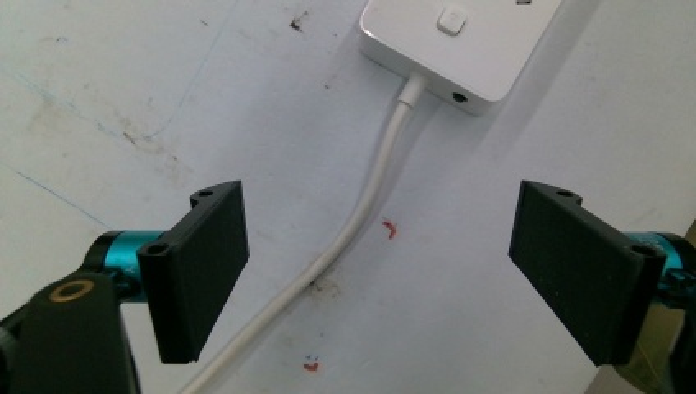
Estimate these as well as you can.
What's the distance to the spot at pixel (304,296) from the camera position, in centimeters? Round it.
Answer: around 21 centimeters
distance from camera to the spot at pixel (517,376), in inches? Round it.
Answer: around 8 inches
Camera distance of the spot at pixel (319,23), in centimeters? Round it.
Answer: around 22 centimeters
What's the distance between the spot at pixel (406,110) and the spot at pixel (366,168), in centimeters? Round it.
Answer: around 4 centimeters
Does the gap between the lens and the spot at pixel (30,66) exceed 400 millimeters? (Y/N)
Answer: N
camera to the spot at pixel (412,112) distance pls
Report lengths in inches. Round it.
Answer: around 8 inches
